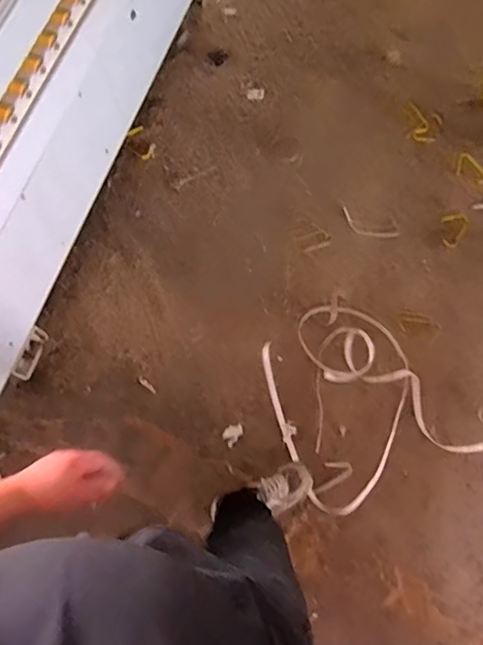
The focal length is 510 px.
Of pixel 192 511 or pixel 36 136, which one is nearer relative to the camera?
pixel 36 136

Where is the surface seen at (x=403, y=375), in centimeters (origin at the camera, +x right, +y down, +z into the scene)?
(47.0, 15.4, 146.1)

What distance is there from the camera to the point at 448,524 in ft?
4.636

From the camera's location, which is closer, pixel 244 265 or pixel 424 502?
pixel 424 502

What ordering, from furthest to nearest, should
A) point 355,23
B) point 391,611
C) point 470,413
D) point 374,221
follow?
point 355,23
point 374,221
point 470,413
point 391,611

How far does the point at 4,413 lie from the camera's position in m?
1.540

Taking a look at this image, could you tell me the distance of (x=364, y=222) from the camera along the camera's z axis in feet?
5.562

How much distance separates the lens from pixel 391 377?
4.820 feet

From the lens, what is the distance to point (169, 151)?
1.785 m

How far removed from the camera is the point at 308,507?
4.827ft

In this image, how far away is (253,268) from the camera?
64.86 inches

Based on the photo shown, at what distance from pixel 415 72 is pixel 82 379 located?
1.606 meters

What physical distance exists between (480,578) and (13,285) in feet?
4.952

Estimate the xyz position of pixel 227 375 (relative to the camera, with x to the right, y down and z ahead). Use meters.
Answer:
(-0.042, 0.160, 1.539)

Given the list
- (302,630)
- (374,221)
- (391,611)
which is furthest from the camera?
(374,221)

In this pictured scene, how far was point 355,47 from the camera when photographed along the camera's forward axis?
1929mm

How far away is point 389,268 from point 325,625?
104.8cm

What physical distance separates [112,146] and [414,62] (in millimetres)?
1159

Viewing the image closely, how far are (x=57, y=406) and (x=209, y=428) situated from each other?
48.3 centimetres

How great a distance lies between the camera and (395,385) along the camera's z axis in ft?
4.781

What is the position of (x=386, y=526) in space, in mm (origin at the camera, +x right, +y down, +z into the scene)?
(410, 578, 1432)

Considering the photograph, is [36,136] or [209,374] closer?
[36,136]

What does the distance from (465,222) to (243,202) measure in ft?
2.434
